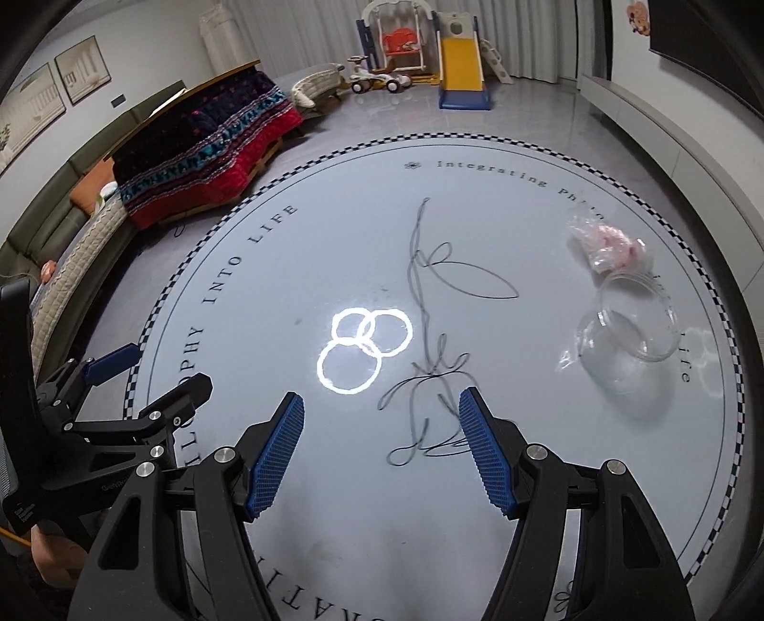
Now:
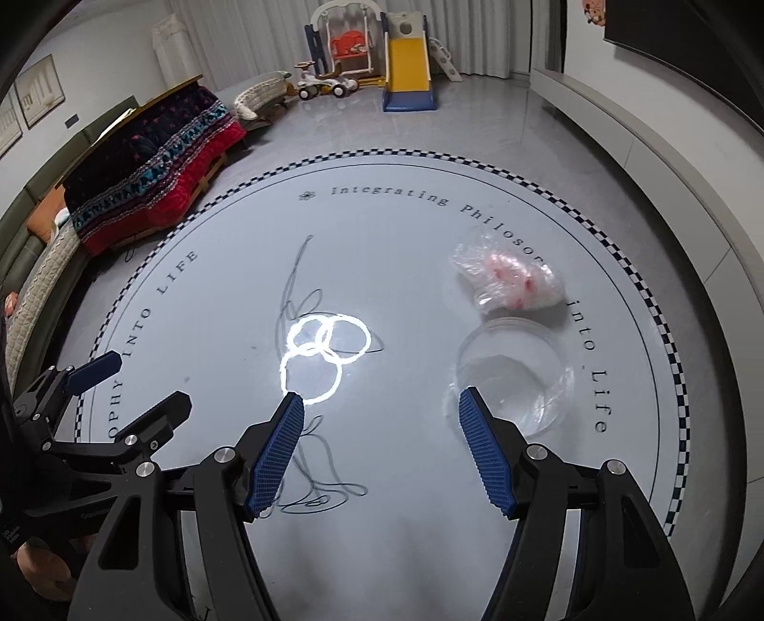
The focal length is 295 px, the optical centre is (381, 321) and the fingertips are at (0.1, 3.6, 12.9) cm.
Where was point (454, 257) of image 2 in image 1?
[572, 223]
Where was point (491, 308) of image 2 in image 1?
[603, 269]
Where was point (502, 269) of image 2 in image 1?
[610, 238]
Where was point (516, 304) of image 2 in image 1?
[621, 267]
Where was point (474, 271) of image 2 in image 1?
[589, 236]
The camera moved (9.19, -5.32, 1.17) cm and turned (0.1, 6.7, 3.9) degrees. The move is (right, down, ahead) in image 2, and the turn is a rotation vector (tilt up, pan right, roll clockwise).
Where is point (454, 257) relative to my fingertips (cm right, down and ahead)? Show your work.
Same point in image 1: (572, 223)
Lens distortion: too large to triangulate
Depth ≈ 25.2 cm
Right of the camera ≈ 6.5 cm
Down from the camera ≈ -5.8 cm
From the fingertips = (right, down, depth) - fingertips = (6.5, -5.8, 25.2) - (0.1, 3.6, 12.9) = (6.4, -9.4, 12.3) cm
Between the fingers? no
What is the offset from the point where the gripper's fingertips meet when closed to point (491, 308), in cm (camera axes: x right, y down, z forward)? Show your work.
Same point in image 1: (603, 269)
Lens distortion: too large to triangulate
Depth ≈ 23.6 cm
Right of the camera ≈ 9.2 cm
Down from the camera ≈ -1.1 cm
From the fingertips = (right, down, depth) - fingertips = (9.2, -1.1, 23.6) - (0.1, 3.6, 12.9) = (9.1, -4.7, 10.7) cm
Between the fingers? no
